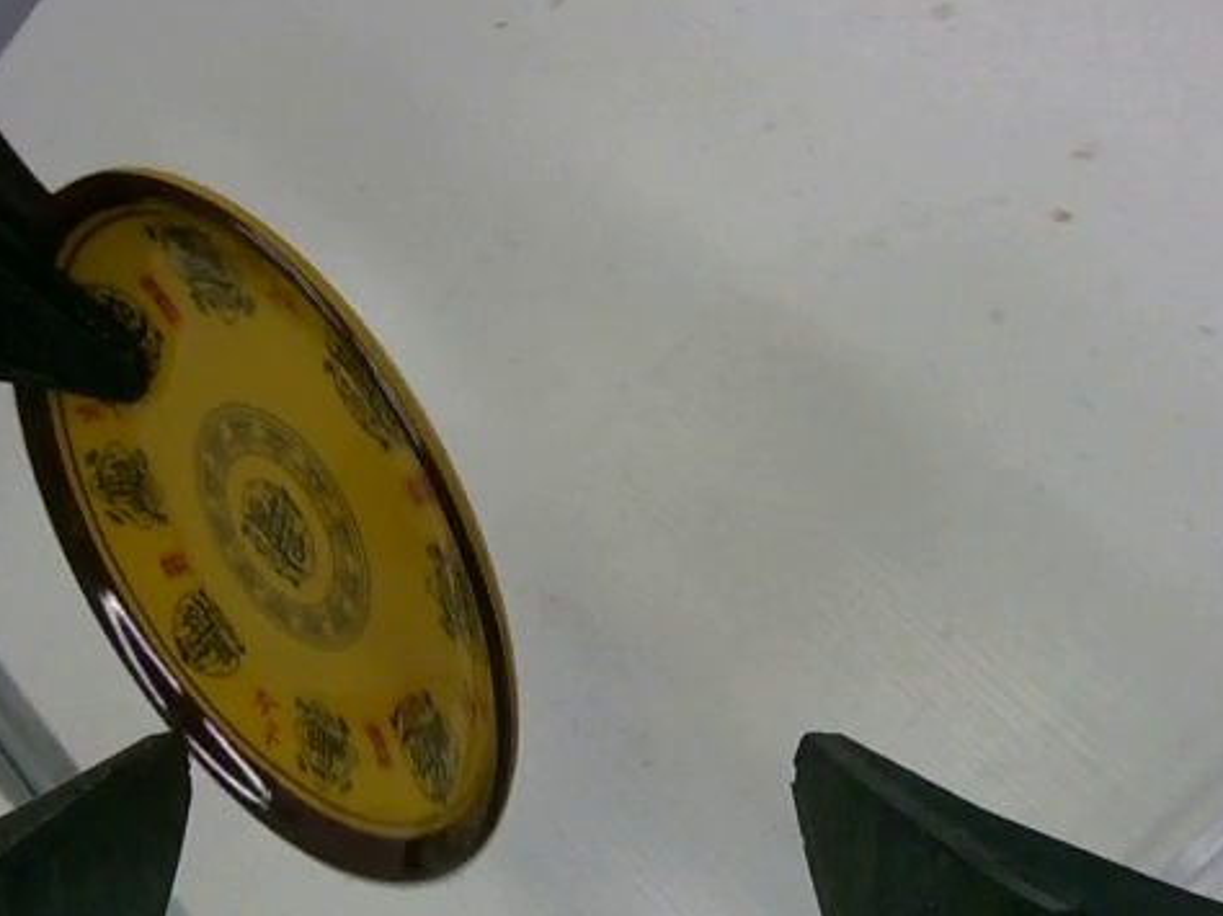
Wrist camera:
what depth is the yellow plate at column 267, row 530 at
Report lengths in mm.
231
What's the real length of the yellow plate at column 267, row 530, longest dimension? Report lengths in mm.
155
